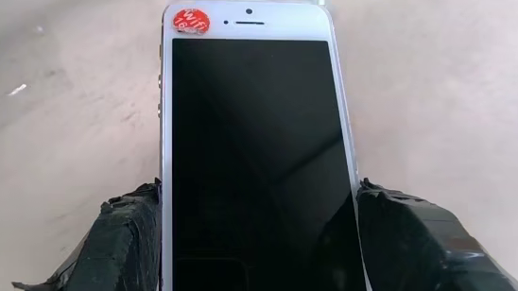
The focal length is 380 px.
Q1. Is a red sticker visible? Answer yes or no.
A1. yes

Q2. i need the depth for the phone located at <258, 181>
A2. The estimated depth of the phone located at <258, 181> from the camera is 98 mm.

